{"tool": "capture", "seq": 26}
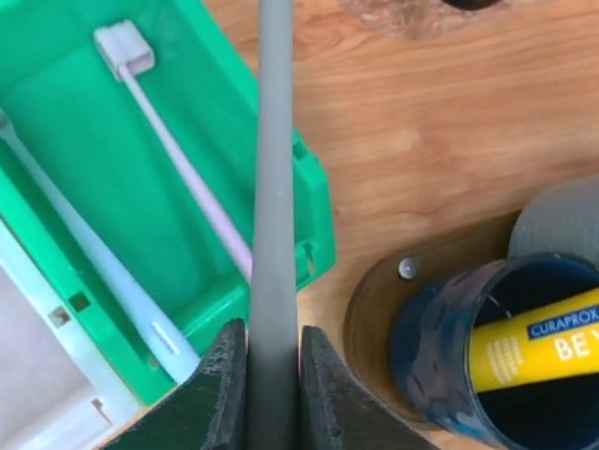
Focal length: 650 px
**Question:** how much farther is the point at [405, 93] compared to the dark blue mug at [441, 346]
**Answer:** approximately 11.9 cm

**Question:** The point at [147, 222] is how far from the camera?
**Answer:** approximately 33.7 cm

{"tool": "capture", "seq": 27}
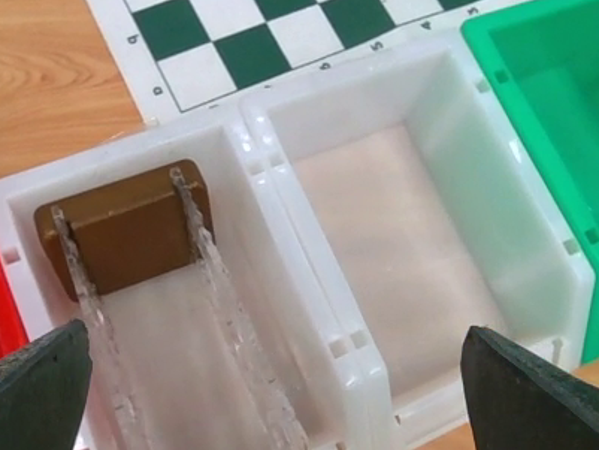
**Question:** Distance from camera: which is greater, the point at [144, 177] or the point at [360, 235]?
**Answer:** the point at [360, 235]

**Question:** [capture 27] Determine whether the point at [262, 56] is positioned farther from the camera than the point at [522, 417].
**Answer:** yep

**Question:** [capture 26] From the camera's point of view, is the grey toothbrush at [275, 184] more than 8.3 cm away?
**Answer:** yep

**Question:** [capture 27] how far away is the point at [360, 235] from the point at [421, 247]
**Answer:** approximately 3.6 cm

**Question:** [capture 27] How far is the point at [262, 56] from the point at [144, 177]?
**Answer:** approximately 14.4 cm

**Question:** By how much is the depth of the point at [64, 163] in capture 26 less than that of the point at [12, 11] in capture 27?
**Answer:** 6.1 cm

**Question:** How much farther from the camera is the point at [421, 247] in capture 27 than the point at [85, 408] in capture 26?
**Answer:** 9.3 cm

